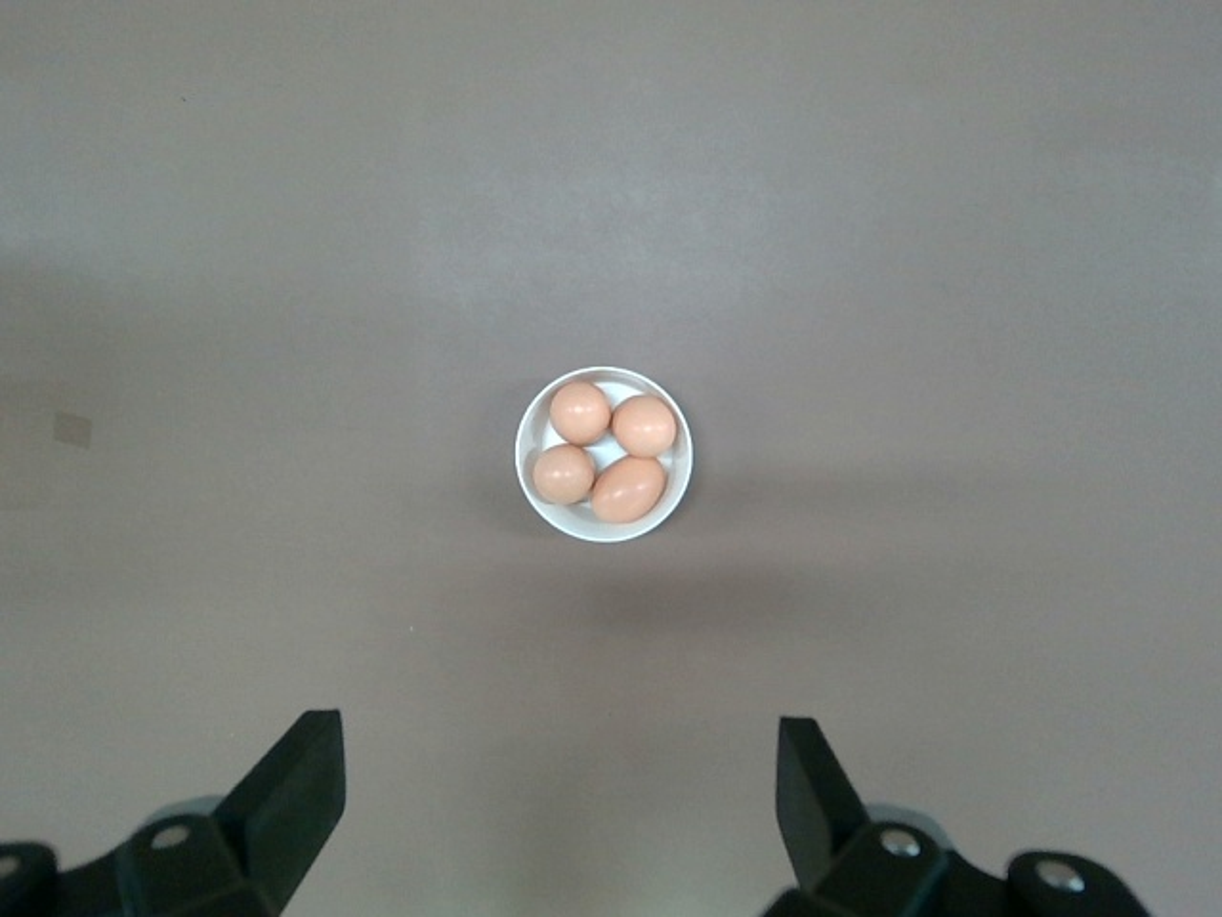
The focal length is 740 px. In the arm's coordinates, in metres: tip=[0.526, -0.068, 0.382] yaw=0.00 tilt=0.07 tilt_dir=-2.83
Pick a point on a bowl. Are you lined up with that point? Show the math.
Bowl: at (604, 455)
Spot straight below the gripper: (628, 481)
Error right in the image ≈ -0.017 m
Error up in the image ≈ 0.014 m
Image right, in the arm's axes = (cos(yaw), sin(yaw)) = (cos(0.00), sin(0.00)) = (1.000, 0.000)
Image up, in the arm's axes = (-sin(yaw), cos(yaw)) = (0.000, 1.000)
Move = error right × image right + error up × image up = -0.017 × (1.000, 0.000) + 0.014 × (0.000, 1.000) = (-0.017, 0.014) m
Target = tip + move = (0.526, -0.068) + (-0.017, 0.014) = (0.509, -0.054) m
Distance to move = √((-0.017)² + 0.014²) = 0.022 m
Lined up (within 0.02 m)? 0.022 ≥ 0.02, so no
